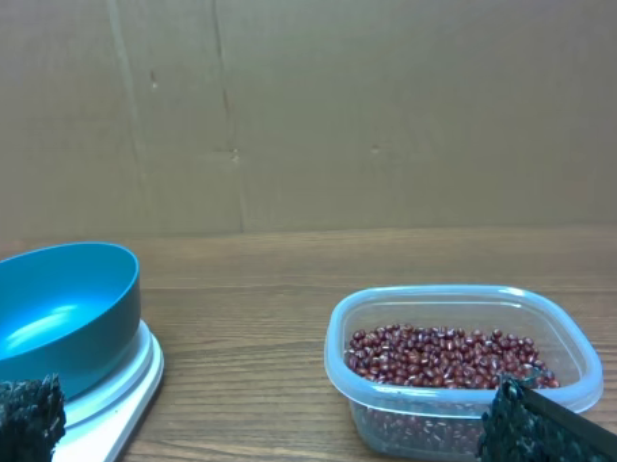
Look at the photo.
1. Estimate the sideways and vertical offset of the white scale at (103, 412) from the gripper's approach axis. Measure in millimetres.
129 millimetres to the left and 173 millimetres down
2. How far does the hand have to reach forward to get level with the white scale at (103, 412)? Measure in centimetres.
16.4 centimetres
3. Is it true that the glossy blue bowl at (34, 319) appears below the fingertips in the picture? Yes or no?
No
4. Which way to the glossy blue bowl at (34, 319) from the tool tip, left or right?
Left
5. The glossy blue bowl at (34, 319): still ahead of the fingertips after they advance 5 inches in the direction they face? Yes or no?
Yes
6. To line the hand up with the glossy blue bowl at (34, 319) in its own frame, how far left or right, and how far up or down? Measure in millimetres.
224 millimetres to the left and 157 millimetres down
